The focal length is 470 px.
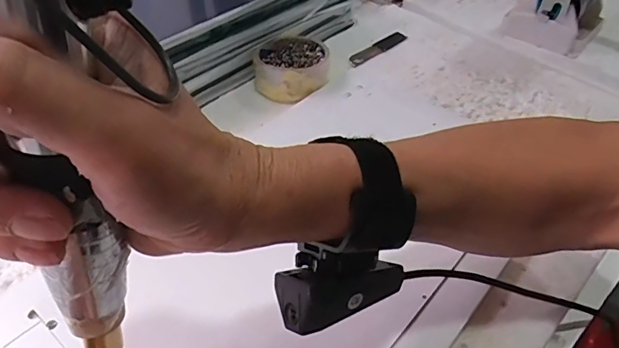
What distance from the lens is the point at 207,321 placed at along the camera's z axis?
12.58 inches

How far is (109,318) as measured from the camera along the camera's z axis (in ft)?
0.70

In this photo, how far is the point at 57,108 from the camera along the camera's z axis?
12.3cm

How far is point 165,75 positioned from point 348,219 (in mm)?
103

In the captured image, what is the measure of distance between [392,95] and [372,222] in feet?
1.12

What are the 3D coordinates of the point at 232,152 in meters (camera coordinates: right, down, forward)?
(-0.030, -0.008, 0.183)

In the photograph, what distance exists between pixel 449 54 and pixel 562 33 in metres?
0.15

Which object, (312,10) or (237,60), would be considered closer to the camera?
(237,60)

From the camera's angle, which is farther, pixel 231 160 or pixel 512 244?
pixel 512 244

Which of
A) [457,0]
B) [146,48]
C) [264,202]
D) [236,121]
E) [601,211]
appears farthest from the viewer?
[457,0]

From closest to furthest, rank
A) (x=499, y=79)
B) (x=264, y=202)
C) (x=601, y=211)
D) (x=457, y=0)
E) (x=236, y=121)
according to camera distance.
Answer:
1. (x=264, y=202)
2. (x=601, y=211)
3. (x=236, y=121)
4. (x=499, y=79)
5. (x=457, y=0)

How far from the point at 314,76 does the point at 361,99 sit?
0.06 metres

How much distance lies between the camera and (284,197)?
0.19 metres

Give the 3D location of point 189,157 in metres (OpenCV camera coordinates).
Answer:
(-0.039, -0.005, 0.154)

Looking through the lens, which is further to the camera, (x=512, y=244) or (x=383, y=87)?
(x=383, y=87)

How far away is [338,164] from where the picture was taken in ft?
0.68

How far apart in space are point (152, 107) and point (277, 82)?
383mm

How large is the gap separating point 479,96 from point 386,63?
0.12 meters

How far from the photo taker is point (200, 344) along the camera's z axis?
12.18 inches

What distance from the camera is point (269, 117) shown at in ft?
1.67

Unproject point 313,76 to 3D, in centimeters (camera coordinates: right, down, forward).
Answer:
(0.4, -10.6, 51.6)

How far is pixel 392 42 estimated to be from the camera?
629 mm

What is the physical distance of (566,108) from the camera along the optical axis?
53.2 cm
